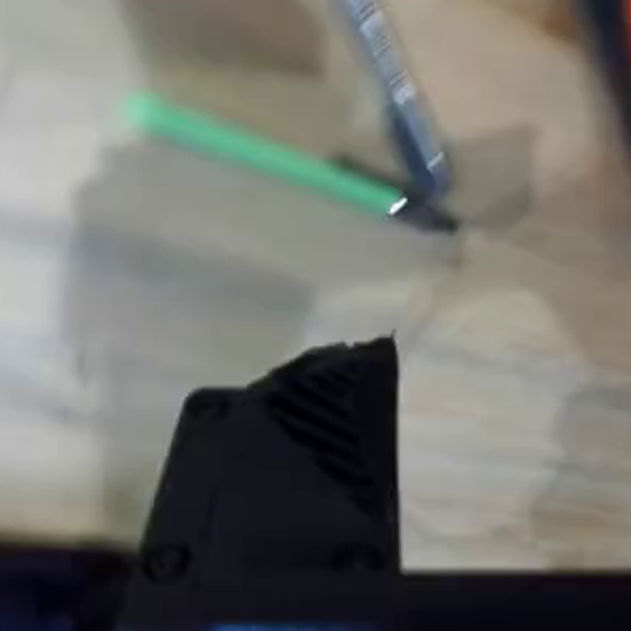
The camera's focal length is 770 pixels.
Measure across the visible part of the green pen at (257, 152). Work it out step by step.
Physical size ≈ 14.5 cm
Edges: (125, 104), (456, 226)
Size in the image = √((456 − 125)² + (226 − 104)²) = 353 px
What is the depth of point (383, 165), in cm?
32.3
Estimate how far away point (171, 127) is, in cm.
28.2
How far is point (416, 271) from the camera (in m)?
0.351
